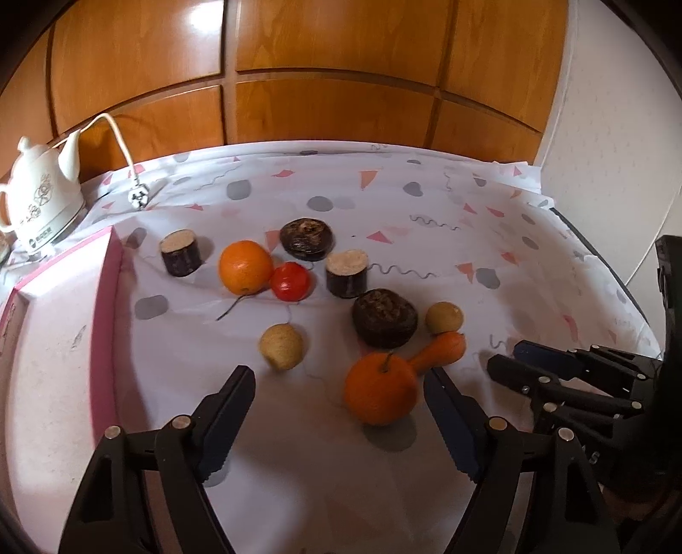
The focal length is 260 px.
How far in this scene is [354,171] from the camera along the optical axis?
12.15 inches

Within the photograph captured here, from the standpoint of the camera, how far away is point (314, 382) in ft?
0.48

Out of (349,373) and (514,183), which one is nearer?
(349,373)

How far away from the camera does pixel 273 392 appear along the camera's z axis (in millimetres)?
139

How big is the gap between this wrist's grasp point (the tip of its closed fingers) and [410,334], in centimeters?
5.9

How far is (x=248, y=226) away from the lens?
0.25 meters

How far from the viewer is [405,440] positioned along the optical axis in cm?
12.5

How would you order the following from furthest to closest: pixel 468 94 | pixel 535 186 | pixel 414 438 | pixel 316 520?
pixel 535 186, pixel 468 94, pixel 414 438, pixel 316 520

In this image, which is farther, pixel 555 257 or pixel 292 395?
pixel 555 257

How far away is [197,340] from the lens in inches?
5.99

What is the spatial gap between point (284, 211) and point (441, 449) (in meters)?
0.26

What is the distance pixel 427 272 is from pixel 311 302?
112 millimetres

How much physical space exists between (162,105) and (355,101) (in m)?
0.34

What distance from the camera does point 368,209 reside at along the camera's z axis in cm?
30.0

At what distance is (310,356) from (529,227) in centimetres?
41.7

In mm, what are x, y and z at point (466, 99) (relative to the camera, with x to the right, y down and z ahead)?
(265, -408, 377)

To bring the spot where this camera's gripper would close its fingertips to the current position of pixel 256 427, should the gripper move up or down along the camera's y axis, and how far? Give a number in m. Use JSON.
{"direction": "down", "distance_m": 0.035}

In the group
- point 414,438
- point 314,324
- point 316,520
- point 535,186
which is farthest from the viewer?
point 535,186

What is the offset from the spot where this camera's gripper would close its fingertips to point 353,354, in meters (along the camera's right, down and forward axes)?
(0.010, 0.002, 0.033)

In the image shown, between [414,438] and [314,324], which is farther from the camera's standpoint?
[314,324]

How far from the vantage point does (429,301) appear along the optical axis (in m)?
0.21

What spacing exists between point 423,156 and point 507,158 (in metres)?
0.28

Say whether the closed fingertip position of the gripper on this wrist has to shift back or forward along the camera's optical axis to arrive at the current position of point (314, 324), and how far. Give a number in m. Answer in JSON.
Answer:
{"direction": "forward", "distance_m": 0.045}

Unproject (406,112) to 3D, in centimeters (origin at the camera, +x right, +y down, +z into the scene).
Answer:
(12.7, -34.8, 39.3)

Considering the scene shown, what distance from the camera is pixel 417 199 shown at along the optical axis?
12.91 inches

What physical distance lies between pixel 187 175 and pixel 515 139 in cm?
72.4

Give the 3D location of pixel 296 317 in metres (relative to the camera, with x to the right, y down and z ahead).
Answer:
(-0.029, 0.014, 0.177)
